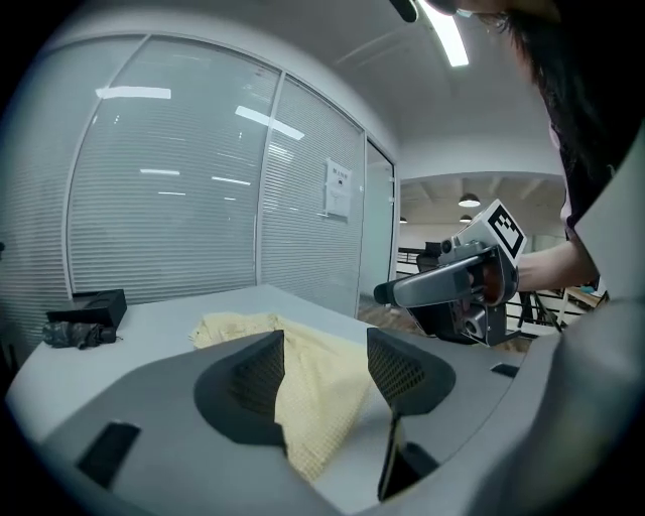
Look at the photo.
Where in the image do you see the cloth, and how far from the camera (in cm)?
(313, 388), 21.2 centimetres

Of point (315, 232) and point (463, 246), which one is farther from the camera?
Point (315, 232).

